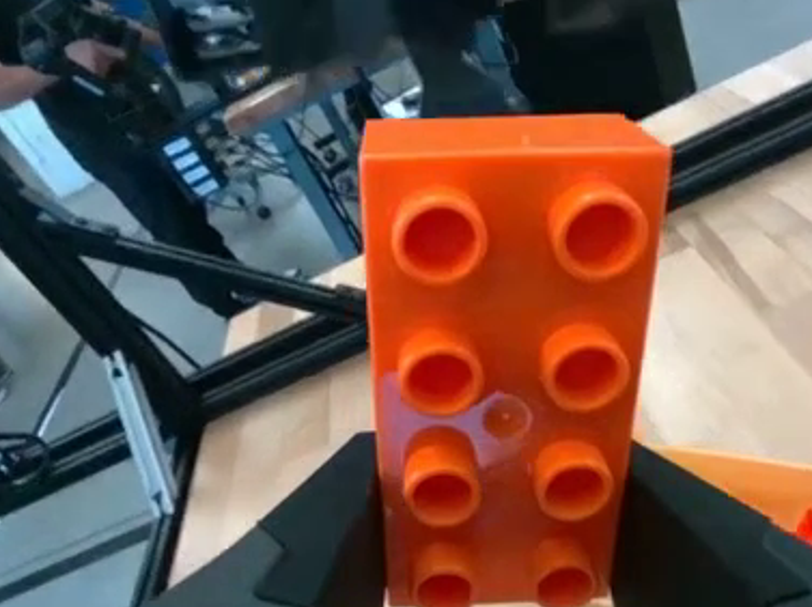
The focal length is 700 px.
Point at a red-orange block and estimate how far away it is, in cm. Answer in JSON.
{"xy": [513, 201], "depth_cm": 7.2}
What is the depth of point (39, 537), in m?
2.293
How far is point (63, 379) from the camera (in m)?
3.144
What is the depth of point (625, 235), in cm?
7.3
